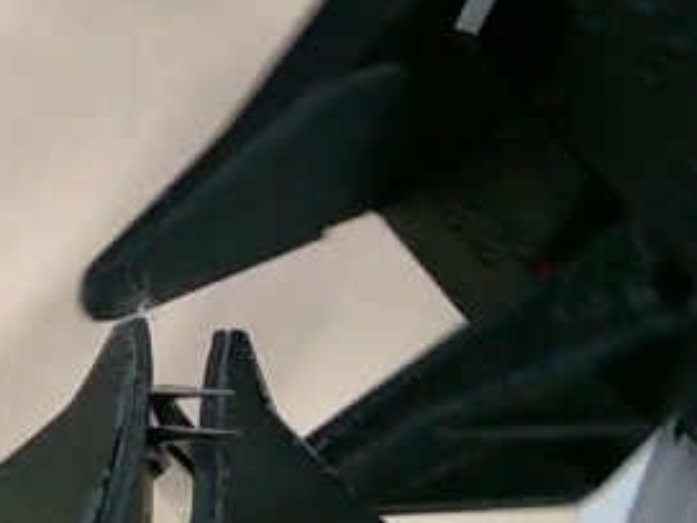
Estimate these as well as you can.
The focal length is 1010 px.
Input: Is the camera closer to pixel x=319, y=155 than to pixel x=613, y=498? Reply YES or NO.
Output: YES
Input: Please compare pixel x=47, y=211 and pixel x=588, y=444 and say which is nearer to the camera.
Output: I'd say pixel x=588, y=444.
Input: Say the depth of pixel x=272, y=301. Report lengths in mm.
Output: Estimated at 488 millimetres.
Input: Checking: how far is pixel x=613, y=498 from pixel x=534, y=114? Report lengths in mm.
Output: My estimate is 435 millimetres.
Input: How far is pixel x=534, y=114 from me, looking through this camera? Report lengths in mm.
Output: About 205 millimetres.
